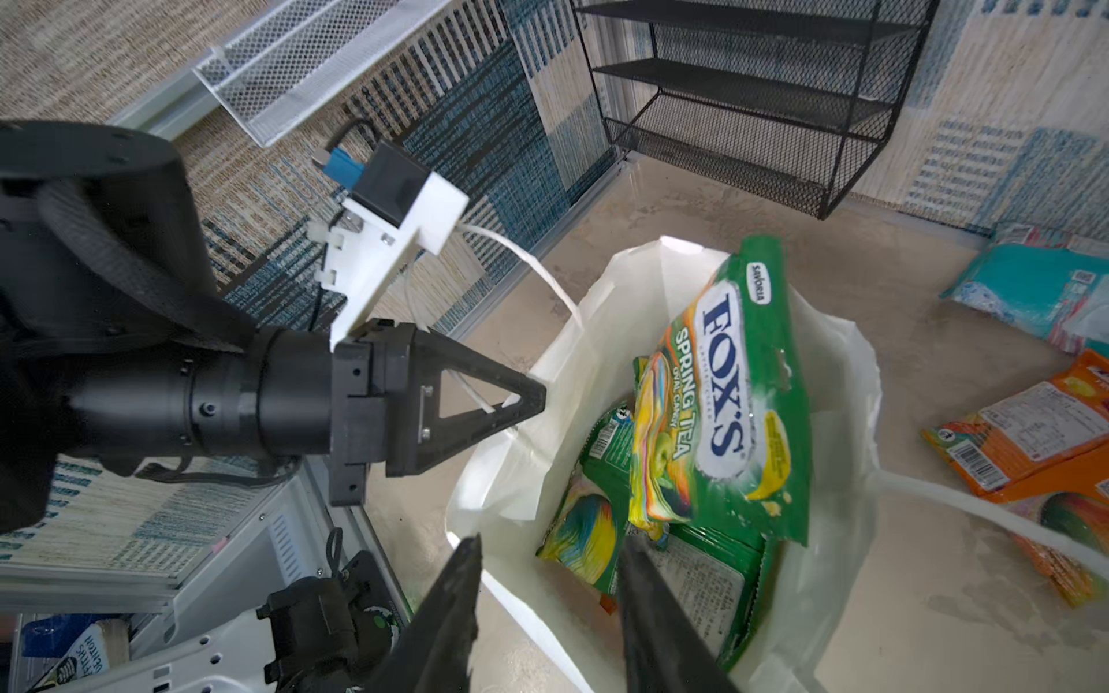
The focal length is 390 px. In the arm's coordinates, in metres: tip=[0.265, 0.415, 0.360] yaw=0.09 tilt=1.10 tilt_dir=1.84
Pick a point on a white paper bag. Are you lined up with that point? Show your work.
White paper bag: at (514, 480)
Going straight down, the gripper lands at: (670, 615)
Error right in the image ≈ -0.058 m
Error up in the image ≈ 0.053 m
Image right, in the arm's axes = (cos(yaw), sin(yaw)) = (cos(0.09), sin(0.09)) = (0.996, 0.090)
Image up, in the arm's axes = (-sin(yaw), cos(yaw)) = (-0.090, 0.996)
Move = error right × image right + error up × image up = -0.058 × (0.996, 0.090) + 0.053 × (-0.090, 0.996) = (-0.063, 0.048) m
Goal = tip + move = (0.265, 0.415) + (-0.063, 0.048) = (0.202, 0.463) m
Length of the move = √((-0.063)² + 0.048²) = 0.079 m
Lined up (within 0.02 m)? 0.079 ≥ 0.02, so no
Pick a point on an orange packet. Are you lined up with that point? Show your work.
Orange packet: at (1003, 455)
Going straight down, the gripper lands at: (670, 615)
Error right in the image ≈ 0.289 m
Error up in the image ≈ 0.104 m
Image right, in the arm's axes = (cos(yaw), sin(yaw)) = (cos(0.09), sin(0.09)) = (0.996, 0.090)
Image up, in the arm's axes = (-sin(yaw), cos(yaw)) = (-0.090, 0.996)
Move = error right × image right + error up × image up = 0.289 × (0.996, 0.090) + 0.104 × (-0.090, 0.996) = (0.278, 0.130) m
Goal = tip + move = (0.265, 0.415) + (0.278, 0.130) = (0.543, 0.545) m
Length of the move = √(0.278² + 0.130²) = 0.307 m
Lined up (within 0.02 m)? 0.307 ≥ 0.02, so no
